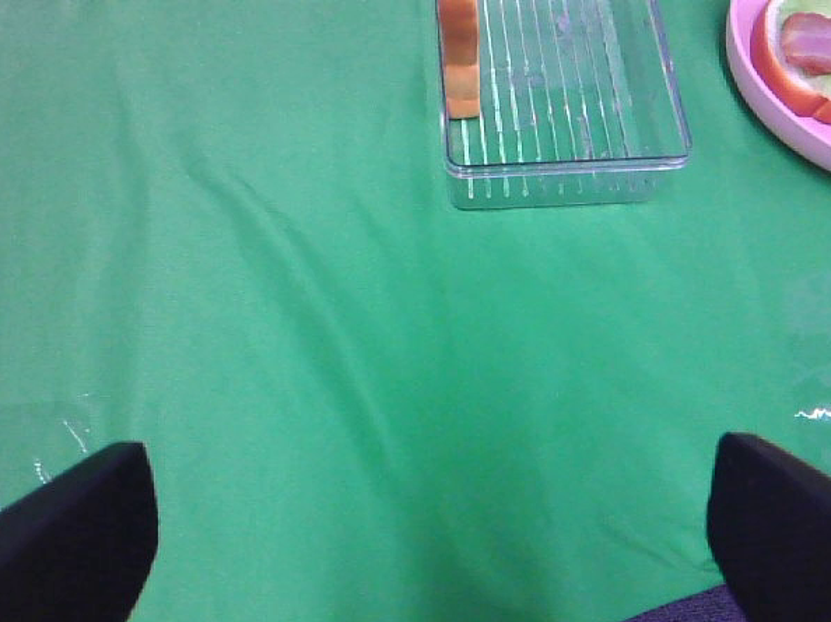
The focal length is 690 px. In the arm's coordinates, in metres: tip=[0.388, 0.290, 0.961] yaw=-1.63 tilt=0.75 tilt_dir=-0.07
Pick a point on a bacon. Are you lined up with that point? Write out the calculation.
Bacon: pixel (821, 45)
Spot straight below the gripper: (412, 550)
Offset right in the picture ≈ 0.241 m
Offset up in the picture ≈ 0.293 m
Picture right, in the arm's axes = (cos(yaw), sin(yaw)) = (cos(-1.63), sin(-1.63)) = (-0.059, -0.998)
Picture up, in the arm's axes = (-sin(yaw), cos(yaw)) = (0.998, -0.059)
Move = offset right × picture right + offset up × picture up = 0.241 × (-0.059, -0.998) + 0.293 × (0.998, -0.059) = (0.278, -0.258) m
New position = tip + move = (0.388, 0.290) + (0.278, -0.258) = (0.666, 0.032) m
Length of the move = √(0.278² + (-0.258)²) = 0.379 m
Lined up (within 0.02 m)? 0.379 ≥ 0.02, so no
